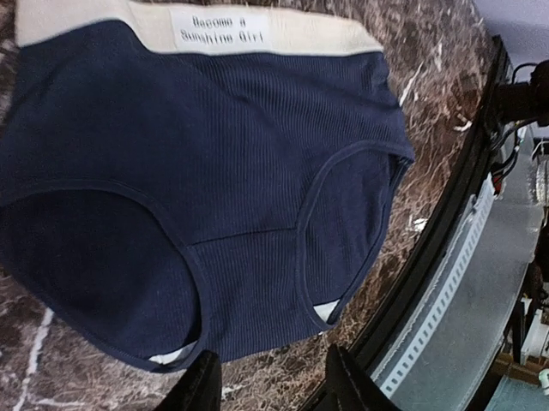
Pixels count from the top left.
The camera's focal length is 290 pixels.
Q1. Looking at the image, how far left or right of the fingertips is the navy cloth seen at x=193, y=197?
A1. left by 4.3 cm

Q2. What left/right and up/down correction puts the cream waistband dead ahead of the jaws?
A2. left by 6.0 cm, up by 12.5 cm

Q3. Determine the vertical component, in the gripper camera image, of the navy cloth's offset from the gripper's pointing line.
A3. up by 2.8 cm

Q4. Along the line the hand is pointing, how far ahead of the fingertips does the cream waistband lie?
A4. 11.3 cm

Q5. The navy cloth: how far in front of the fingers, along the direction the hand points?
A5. 8.1 cm

